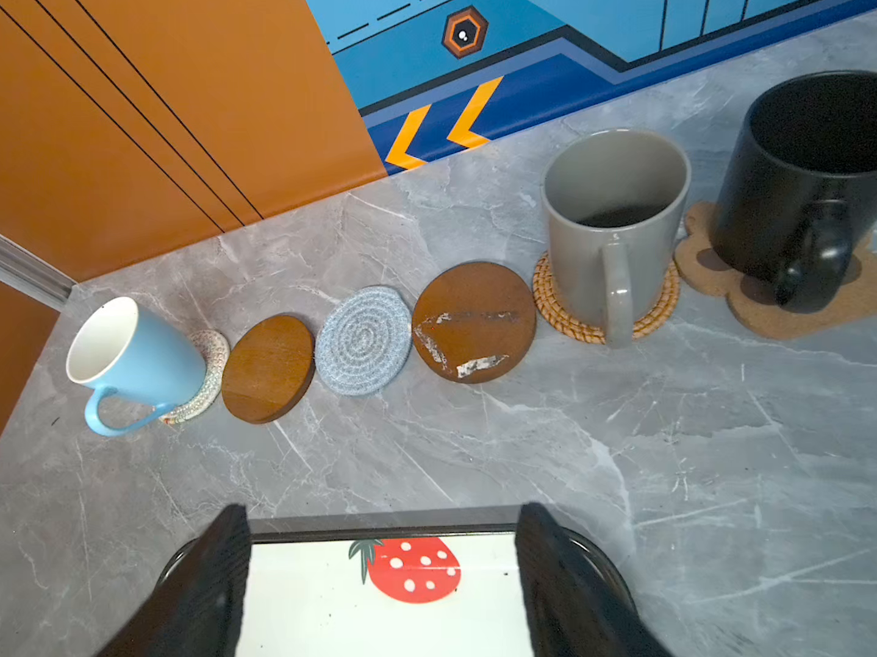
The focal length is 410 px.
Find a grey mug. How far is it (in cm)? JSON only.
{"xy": [616, 186], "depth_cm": 28.5}
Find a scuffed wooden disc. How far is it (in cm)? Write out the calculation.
Pixel: (473, 320)
Opposite edges: (411, 322), (535, 322)
Size in pixels = 535 - 411 = 124 px
Real size ≈ 10.8 cm
Depth = focal length · real size / size in pixels = 410 · 10.8 / 124 = 35.7 cm
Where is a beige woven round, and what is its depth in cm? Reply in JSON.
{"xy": [558, 318], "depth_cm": 33.6}
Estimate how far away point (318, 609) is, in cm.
29.6
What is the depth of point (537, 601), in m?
0.085
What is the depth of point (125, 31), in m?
0.414
